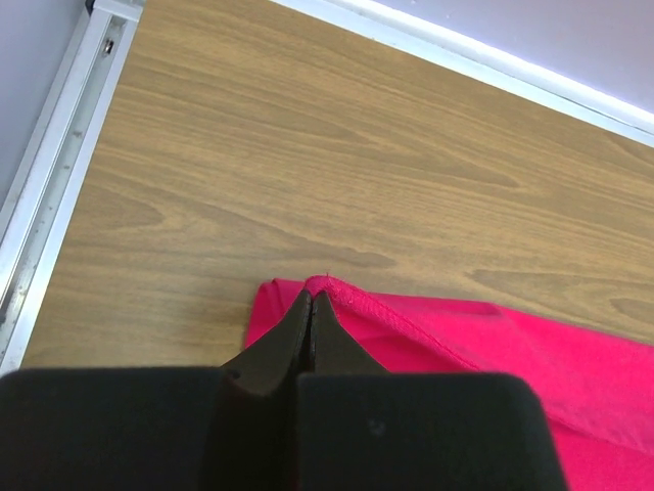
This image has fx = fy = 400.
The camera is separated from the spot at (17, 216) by 21 cm.
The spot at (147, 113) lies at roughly 22 cm from the camera.
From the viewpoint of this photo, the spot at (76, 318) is 19 cm away.
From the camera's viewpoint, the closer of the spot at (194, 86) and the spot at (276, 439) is the spot at (276, 439).
